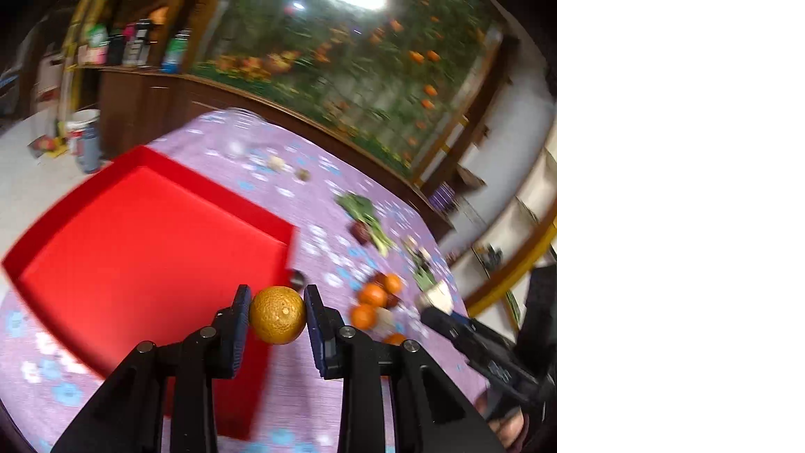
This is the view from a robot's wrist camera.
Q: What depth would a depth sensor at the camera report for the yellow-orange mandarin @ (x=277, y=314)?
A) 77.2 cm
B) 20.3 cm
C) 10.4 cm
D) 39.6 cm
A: C
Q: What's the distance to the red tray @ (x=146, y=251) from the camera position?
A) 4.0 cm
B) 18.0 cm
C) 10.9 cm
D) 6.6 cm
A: B
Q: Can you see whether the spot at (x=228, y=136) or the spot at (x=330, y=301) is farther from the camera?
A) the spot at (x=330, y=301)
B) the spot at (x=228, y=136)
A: B
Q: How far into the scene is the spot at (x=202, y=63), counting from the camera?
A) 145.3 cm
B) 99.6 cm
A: B
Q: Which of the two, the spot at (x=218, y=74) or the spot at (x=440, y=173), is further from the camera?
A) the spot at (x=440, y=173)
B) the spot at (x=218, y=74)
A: A
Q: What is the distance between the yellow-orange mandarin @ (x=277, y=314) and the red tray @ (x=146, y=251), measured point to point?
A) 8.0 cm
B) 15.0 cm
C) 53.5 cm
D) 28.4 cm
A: B
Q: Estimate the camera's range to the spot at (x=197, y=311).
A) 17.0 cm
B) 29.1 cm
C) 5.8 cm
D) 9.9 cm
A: A
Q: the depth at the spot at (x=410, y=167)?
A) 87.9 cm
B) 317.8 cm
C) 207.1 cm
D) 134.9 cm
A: D
